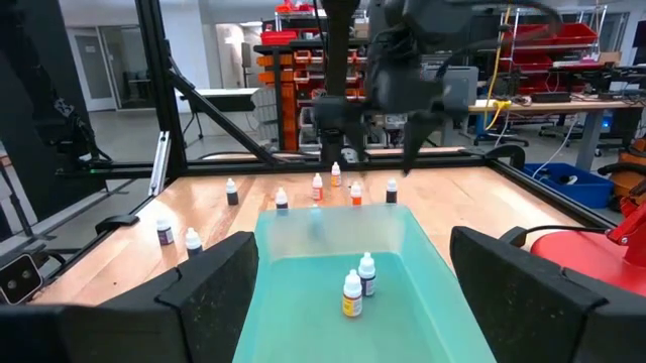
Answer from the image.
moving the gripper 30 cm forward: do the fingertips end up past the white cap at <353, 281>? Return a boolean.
True
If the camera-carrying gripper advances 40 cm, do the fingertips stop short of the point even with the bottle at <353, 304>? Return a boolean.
False
